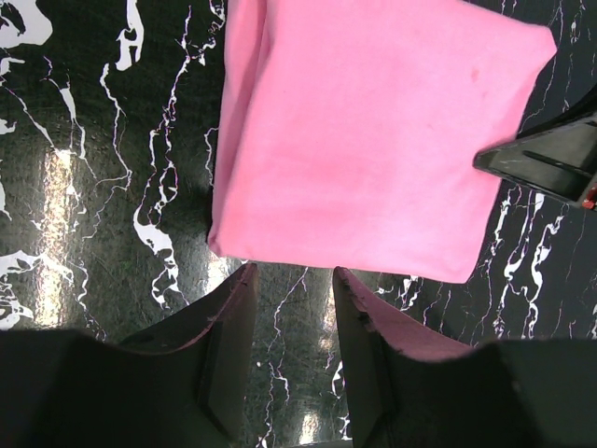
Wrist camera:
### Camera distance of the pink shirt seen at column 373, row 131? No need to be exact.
It's about 10 in away.

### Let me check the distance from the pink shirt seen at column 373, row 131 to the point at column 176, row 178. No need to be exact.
Just about 6 in.

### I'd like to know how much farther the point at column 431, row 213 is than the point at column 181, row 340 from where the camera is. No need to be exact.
Around 9 in deeper.

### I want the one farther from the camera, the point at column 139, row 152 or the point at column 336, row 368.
The point at column 336, row 368 is farther.

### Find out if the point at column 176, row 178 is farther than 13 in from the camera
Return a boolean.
False

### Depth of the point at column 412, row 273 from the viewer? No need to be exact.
It's about 12 in away.

